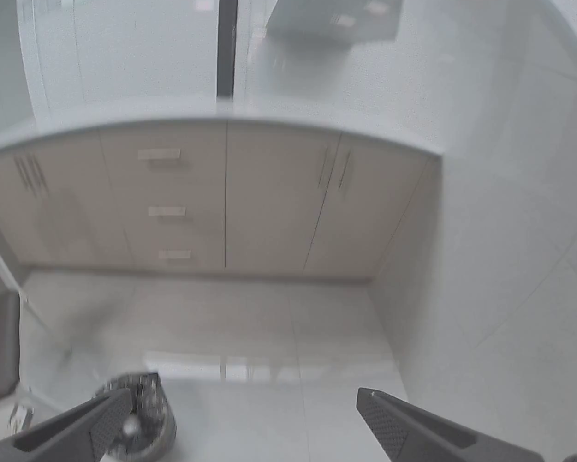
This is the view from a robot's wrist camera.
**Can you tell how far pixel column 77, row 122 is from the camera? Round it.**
About 0.63 m.

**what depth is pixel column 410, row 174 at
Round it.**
Maybe 0.92 m.

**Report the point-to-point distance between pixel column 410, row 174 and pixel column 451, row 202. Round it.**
It comes to 0.19 m.

